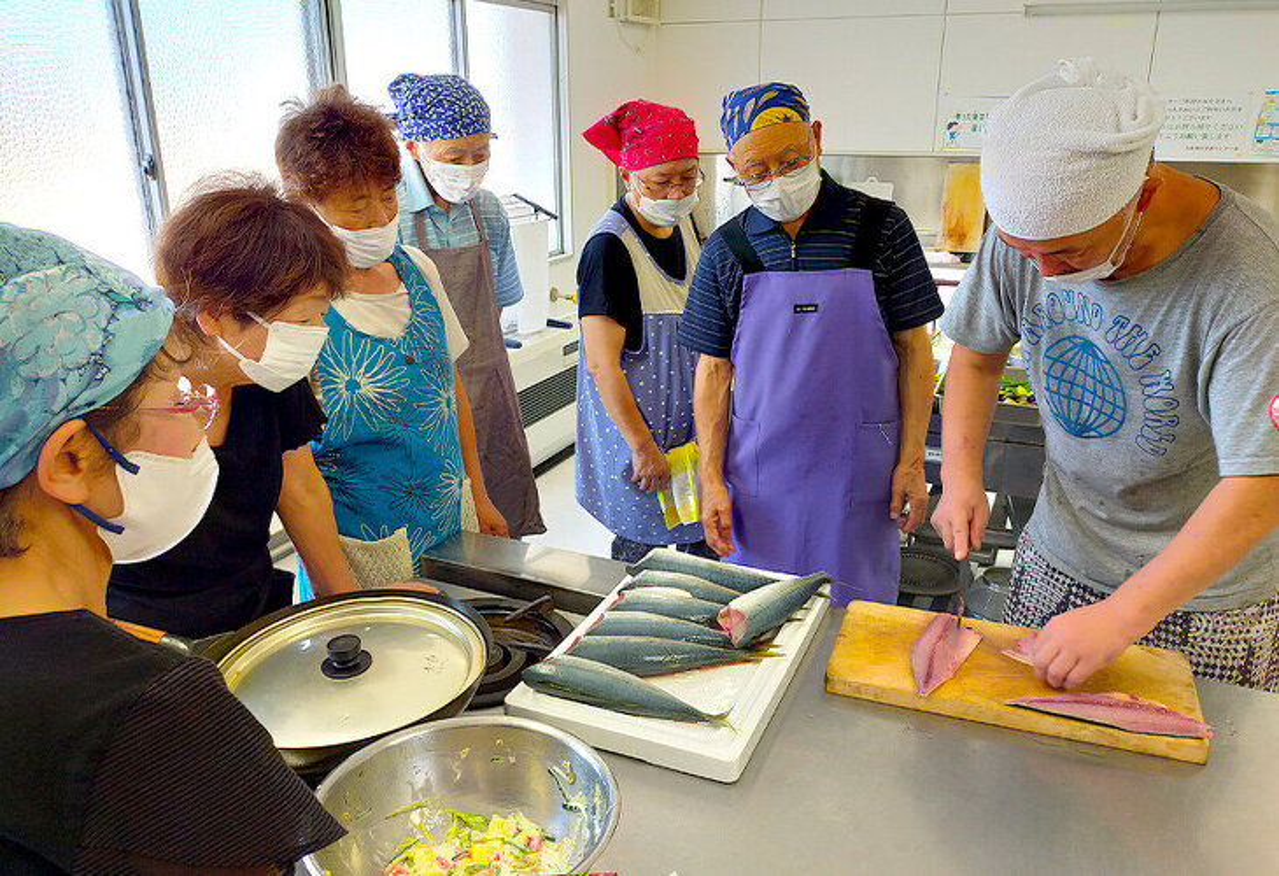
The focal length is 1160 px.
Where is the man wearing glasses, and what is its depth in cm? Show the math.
Location: (810, 360)
Edges: (782, 83), (838, 601)
Size in pixels = √((838 - 782)² + (601 - 83)²) = 521 px
True size ≈ 99.8 cm
Depth = focal length × true size / size in pixels = 1160 × 99.8 / 521 = 222.2 cm
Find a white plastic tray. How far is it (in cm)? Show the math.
Location: (699, 692)
Edges: (510, 713), (787, 682)
Size in pixels = √((787 - 510)² + (713 - 682)²) = 279 px
True size ≈ 33.4 cm
Depth = focal length × true size / size in pixels = 1160 × 33.4 / 279 = 138.9 cm
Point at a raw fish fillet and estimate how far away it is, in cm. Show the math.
Location: (1118, 713)
Edges: (1006, 699), (1211, 727)
Size in pixels = √((1211 - 1006)² + (727 - 699)²) = 207 px
True size ≈ 24.5 cm
Depth = focal length × true size / size in pixels = 1160 × 24.5 / 207 = 137.3 cm
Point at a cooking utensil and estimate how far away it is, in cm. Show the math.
Location: (347, 670)
Edges: (134, 631), (487, 652)
Size in pixels = √((487 - 134)² + (652 - 631)²) = 354 px
True size ≈ 42.8 cm
Depth = focal length × true size / size in pixels = 1160 × 42.8 / 354 = 140.2 cm
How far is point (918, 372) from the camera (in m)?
2.231
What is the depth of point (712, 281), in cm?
225.9
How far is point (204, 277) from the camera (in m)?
1.559
